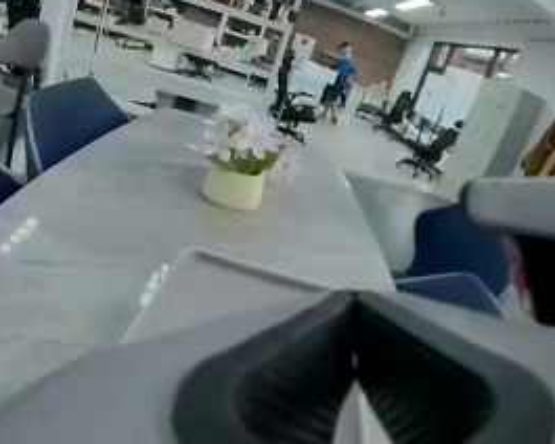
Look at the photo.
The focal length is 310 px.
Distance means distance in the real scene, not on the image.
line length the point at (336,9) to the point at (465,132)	2.95 metres
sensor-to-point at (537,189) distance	0.12 metres
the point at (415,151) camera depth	4.82 metres
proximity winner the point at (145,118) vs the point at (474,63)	the point at (145,118)
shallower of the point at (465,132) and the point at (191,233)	the point at (191,233)
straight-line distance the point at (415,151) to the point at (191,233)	5.04 metres
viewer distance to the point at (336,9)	4.34 metres
